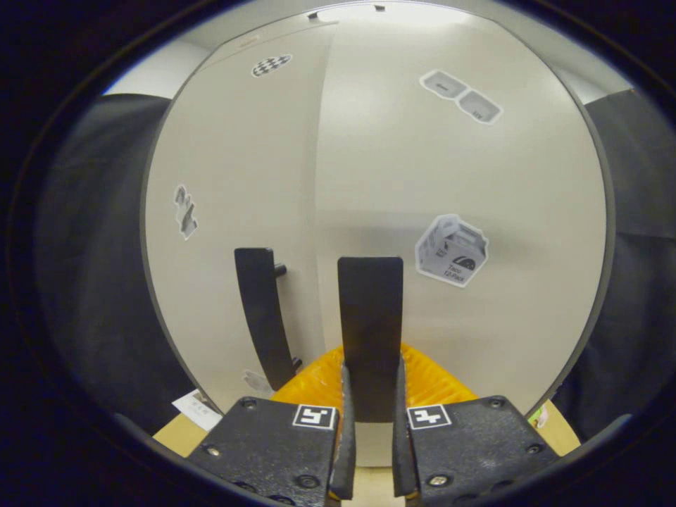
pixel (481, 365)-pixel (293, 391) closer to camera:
pixel (293, 391)
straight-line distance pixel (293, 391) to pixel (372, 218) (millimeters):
114
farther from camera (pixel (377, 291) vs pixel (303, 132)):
pixel (303, 132)
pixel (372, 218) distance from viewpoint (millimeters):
131
